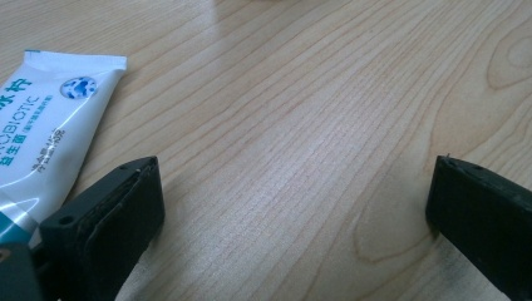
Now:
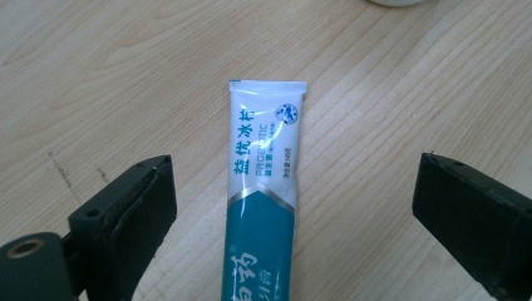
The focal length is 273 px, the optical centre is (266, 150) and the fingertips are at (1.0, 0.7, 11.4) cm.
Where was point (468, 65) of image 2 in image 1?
[339, 55]
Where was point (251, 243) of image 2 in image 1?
out of view
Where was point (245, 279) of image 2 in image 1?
out of view
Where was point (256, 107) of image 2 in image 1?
[40, 78]
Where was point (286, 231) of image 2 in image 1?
out of view
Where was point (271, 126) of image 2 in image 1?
[46, 99]
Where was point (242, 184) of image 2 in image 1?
out of view
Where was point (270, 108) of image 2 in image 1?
[58, 80]
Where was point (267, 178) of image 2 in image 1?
[2, 169]
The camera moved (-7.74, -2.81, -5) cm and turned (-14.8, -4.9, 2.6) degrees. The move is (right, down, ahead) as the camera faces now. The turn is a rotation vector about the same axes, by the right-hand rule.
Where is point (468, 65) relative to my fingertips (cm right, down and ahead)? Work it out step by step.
Same point in image 1: (339, 55)
Lens distortion: small
Corrected for the turn = (339, 55) rotated by (14.8, 4.9, -2.6) degrees = (370, -43)
Disparity in y = -43 − 65 = -108 px
Pixels from centre = -43 − 150 = -193 px
Depth = (focal length × move down − pixels from centre × move ahead) / disparity = (273 × (-2.81) − (-193) × (-5)) / (-108) = (-767.13 − 965) / (-108) = -1732.13 / (-108) = 16.0 cm
Right of the camera ≈ 12.0 cm
Down from the camera ≈ -5.0 cm
From the fingertips = (right, down, depth) − fingertips = (12.0, -5.0, 16.0) − (1.0, 0.7, 11.4) = (11.0, -5.7, 4.6) cm
Between the fingers? no
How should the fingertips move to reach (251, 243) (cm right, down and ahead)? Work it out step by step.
Same point in image 1: out of view, so can't triangulate
Depth by eye ≈ 13.2 cm
Right of the camera = (x − centre x) × depth / focal length = (251 − 266) × 13.2 / 273 = -0.7 cm
Down from the camera = (y − centre y) × depth / focal length = (243 − 150) × 13.2 / 273 = 4.5 cm
From the fingertips = (right, down, depth) − fingertips = (-0.7, 4.5, 13.2) − (1.0, 0.7, 11.4) = (-1.7, 3.8, 1.8) cm
Between the fingers? no
